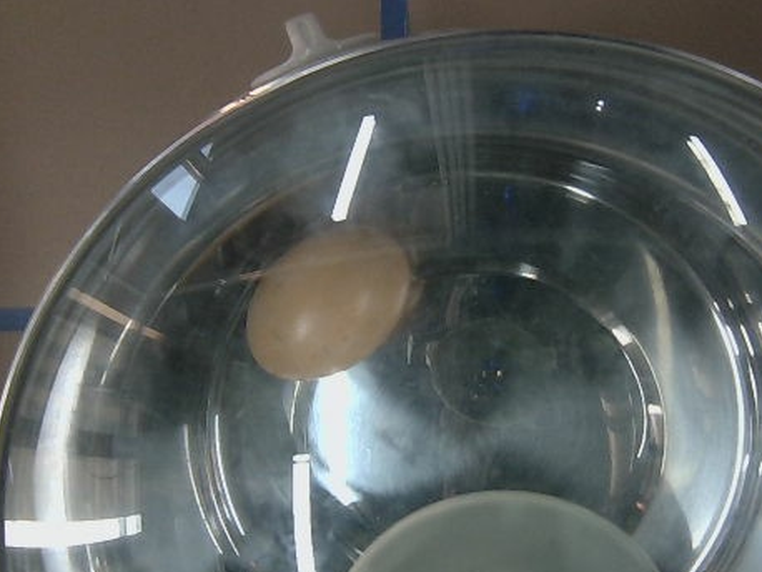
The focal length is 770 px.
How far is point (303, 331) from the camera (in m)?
0.23
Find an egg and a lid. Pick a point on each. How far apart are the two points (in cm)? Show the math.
Egg: at (326, 305), depth: about 22.3 cm
Lid: at (589, 271), depth: about 23.8 cm
Gap in the image plane: about 8.0 cm
Depth gap = 23.8 - 22.3 = 1.5 cm
Straight-line distance = sqrt(gap in the image plane^2 + depth gap^2) = sqrt(8.0^2 + 1.5^2) = 8.1 cm
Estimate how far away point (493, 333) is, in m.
0.26
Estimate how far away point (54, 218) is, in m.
0.31
